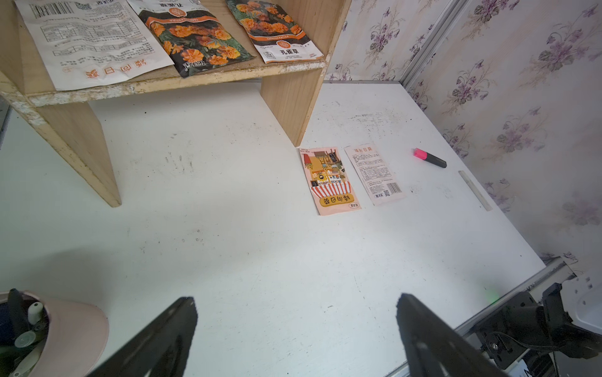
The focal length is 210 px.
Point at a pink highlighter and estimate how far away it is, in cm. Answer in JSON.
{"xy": [429, 158], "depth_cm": 63.8}
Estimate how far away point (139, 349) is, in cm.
6.3
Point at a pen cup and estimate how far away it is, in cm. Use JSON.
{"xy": [65, 333], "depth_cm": 20.8}
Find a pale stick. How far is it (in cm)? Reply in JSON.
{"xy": [476, 190], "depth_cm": 63.1}
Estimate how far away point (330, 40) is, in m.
0.341
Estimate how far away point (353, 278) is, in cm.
40.9
